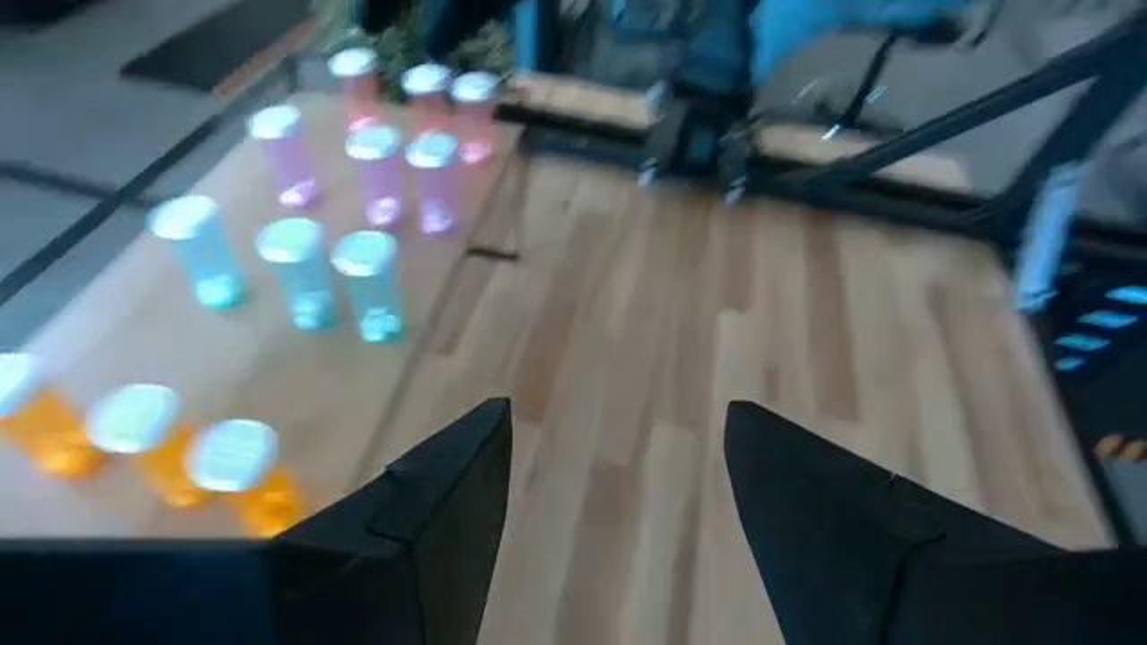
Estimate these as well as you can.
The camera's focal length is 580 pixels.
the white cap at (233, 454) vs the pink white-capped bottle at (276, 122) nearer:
the white cap
